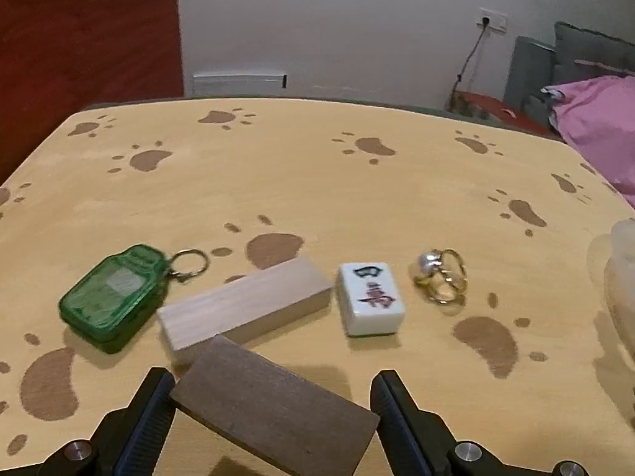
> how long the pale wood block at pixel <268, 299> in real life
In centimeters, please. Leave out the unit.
9.0
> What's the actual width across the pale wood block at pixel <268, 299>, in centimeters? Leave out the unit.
3.2
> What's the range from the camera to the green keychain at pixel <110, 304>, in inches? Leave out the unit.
7.3
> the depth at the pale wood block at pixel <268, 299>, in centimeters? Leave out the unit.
19.6
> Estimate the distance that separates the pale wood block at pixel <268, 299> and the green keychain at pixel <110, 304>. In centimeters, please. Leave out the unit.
8.2
